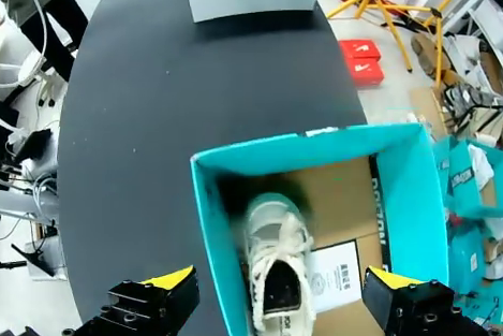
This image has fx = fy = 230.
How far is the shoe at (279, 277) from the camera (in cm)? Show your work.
Real size ≈ 7.6 cm
Edges: (247, 281), (307, 274)
Apparent size = √((307 - 247)² + (281 - 274)²) = 60 px
Depth = focal length × real size / apparent size = 230 × 7.6 / 60 = 29.1 cm
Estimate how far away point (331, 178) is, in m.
0.383
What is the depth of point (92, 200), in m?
0.322
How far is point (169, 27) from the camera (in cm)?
37.7
